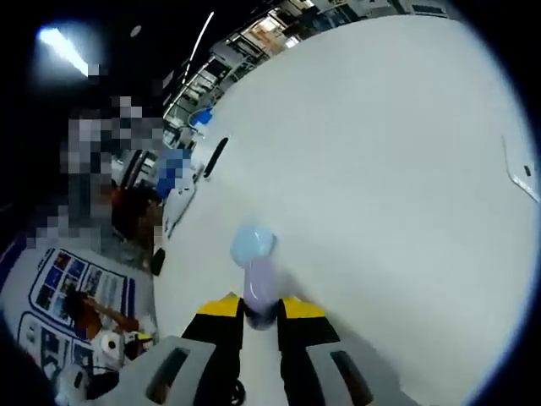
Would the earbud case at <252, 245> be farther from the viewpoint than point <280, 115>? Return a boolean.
False
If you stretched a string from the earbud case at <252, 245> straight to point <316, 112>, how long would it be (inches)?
Roughly 7.8 inches
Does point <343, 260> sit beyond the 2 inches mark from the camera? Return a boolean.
True
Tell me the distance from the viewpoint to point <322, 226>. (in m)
Roughly 0.148 meters
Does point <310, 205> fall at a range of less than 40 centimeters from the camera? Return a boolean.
True
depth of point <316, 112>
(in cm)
Roughly 21.5 centimeters
